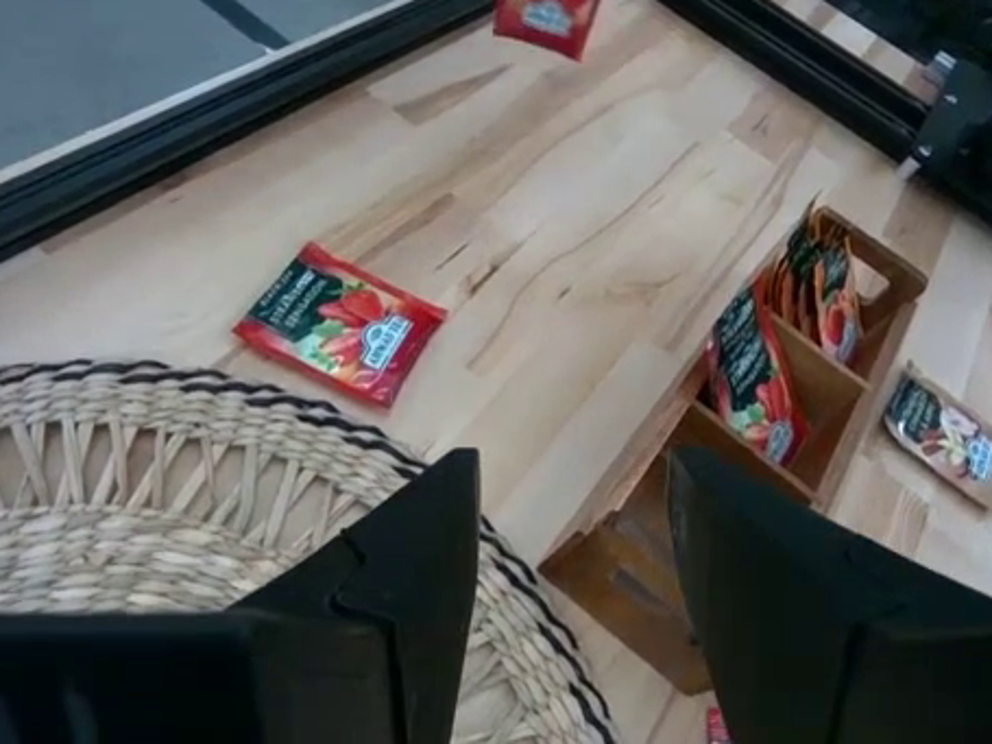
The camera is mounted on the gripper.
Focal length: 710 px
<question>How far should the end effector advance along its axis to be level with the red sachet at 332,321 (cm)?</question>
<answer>~20.9 cm</answer>
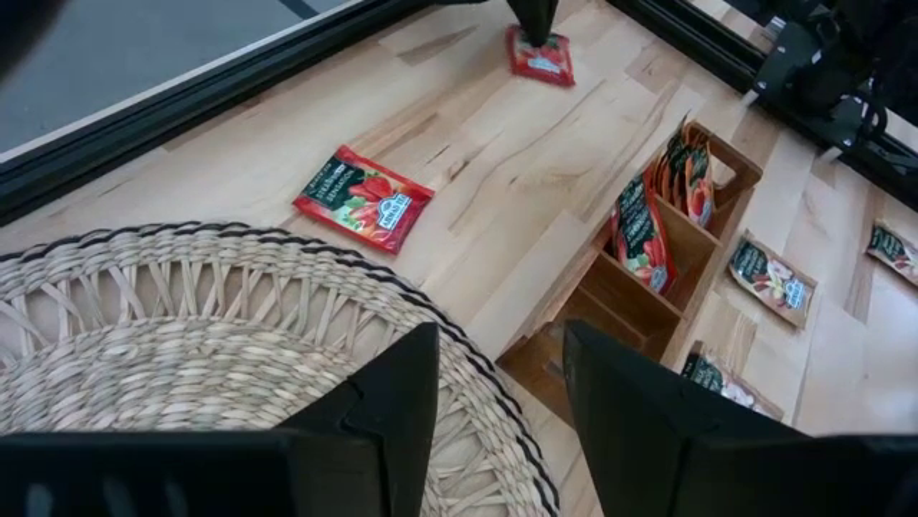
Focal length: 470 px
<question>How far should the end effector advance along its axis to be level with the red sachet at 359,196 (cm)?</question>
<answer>~21.4 cm</answer>
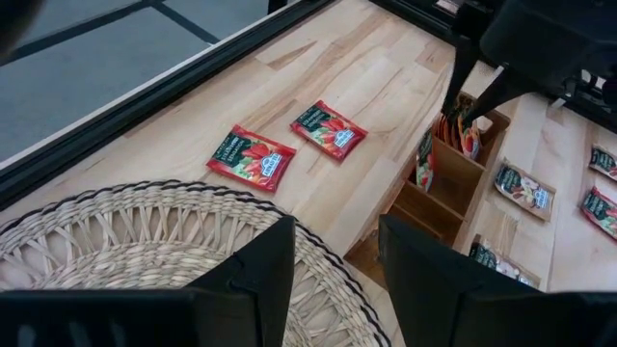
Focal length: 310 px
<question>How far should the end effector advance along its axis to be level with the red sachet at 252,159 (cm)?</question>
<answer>~21.8 cm</answer>
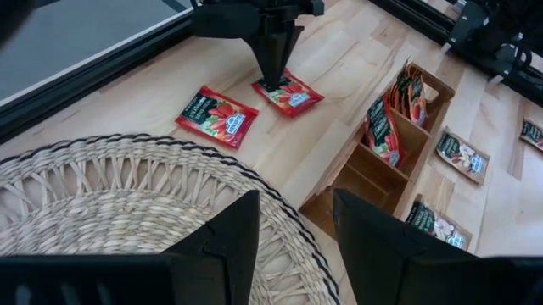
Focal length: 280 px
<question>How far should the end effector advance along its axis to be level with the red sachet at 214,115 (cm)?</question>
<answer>~21.3 cm</answer>
